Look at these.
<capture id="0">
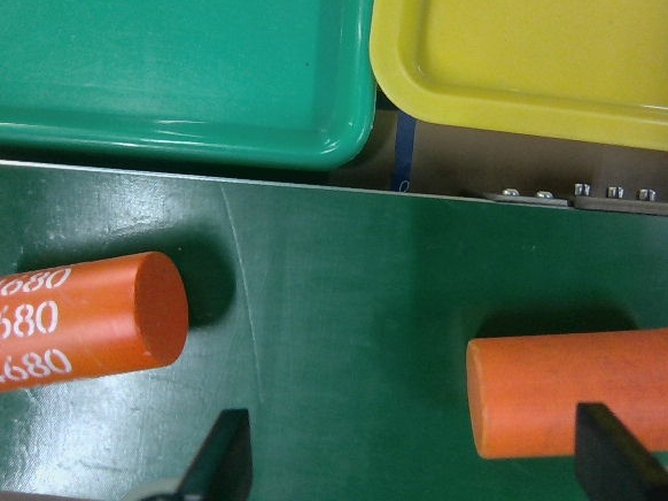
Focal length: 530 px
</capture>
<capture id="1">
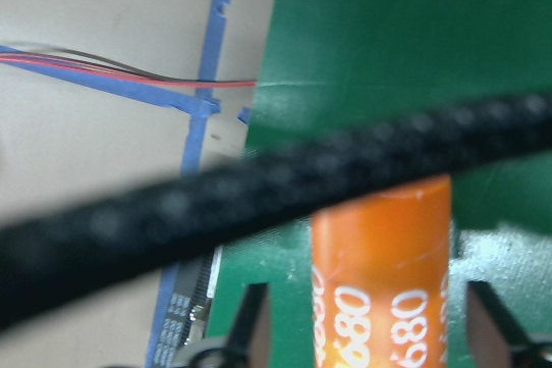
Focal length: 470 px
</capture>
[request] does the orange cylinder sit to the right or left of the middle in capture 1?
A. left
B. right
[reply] B
